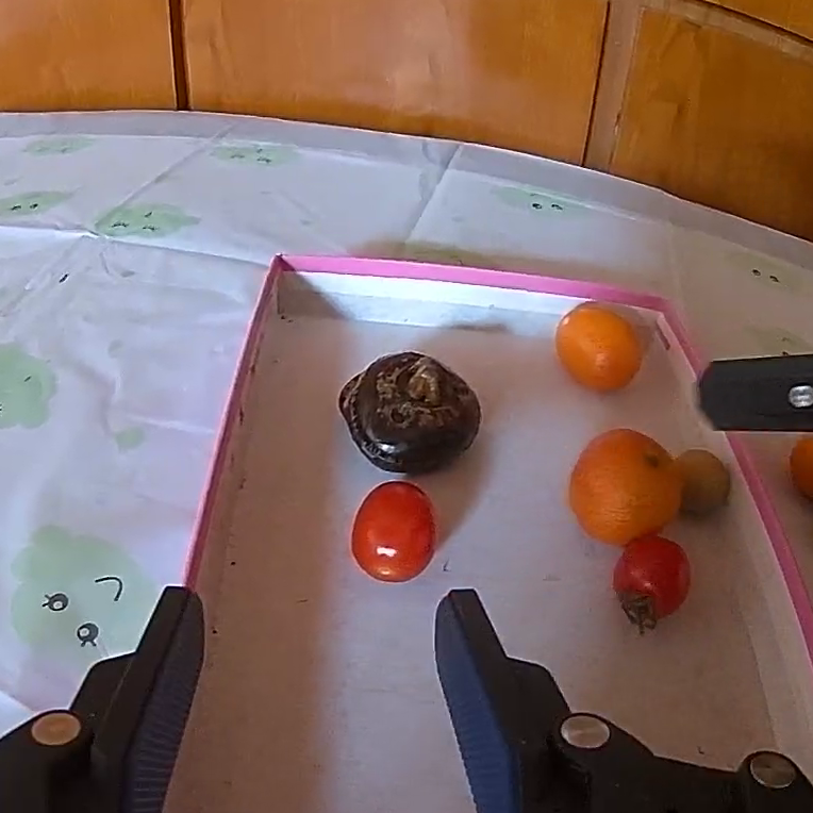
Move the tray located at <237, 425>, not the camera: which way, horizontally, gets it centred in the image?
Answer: right
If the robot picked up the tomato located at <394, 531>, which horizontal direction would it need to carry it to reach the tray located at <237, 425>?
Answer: left
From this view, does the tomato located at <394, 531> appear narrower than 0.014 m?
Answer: no
